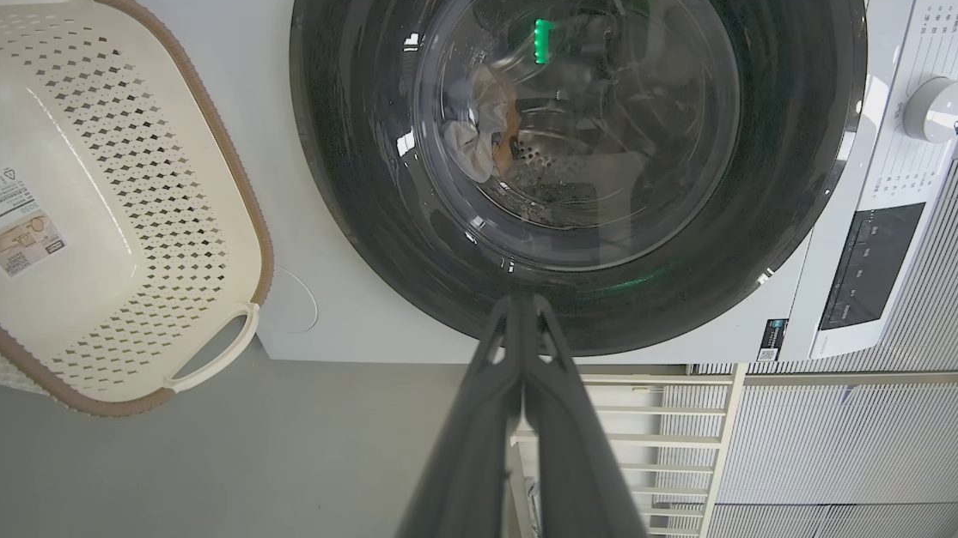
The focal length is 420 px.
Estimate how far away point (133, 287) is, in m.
0.41
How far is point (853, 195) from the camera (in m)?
0.37
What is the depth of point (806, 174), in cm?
34.2
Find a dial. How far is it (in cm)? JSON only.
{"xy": [944, 98], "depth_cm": 31.8}
